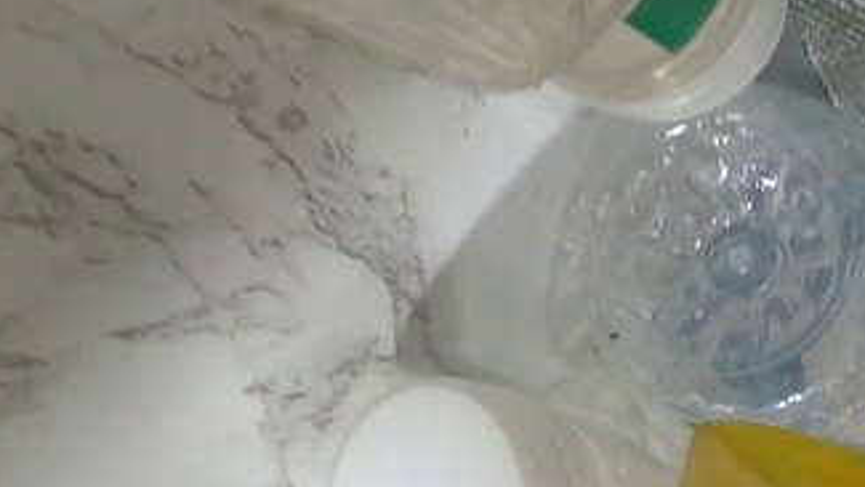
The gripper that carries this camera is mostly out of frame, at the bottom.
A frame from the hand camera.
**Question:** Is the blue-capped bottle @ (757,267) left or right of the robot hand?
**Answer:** I'd say right.

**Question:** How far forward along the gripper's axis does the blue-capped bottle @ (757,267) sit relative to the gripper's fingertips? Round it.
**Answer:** It's 3 inches.

